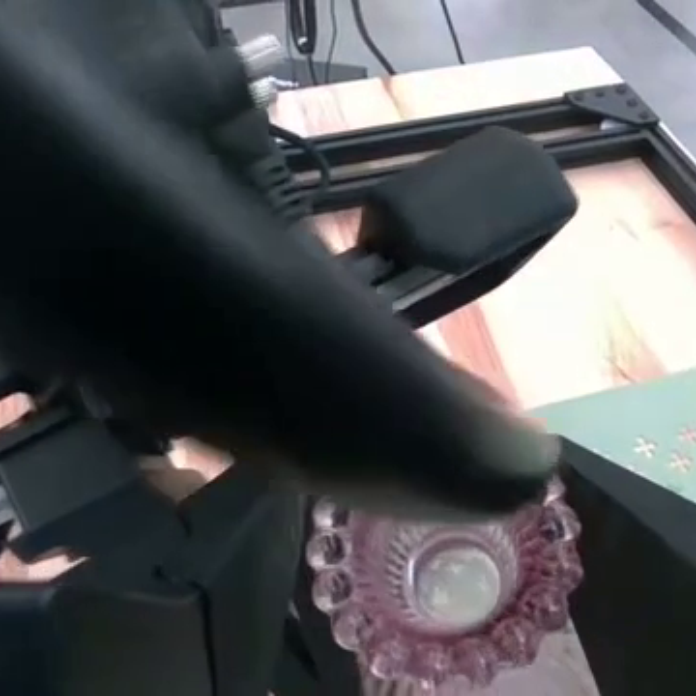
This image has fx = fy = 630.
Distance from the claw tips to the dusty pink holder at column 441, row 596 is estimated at 2.6 cm.
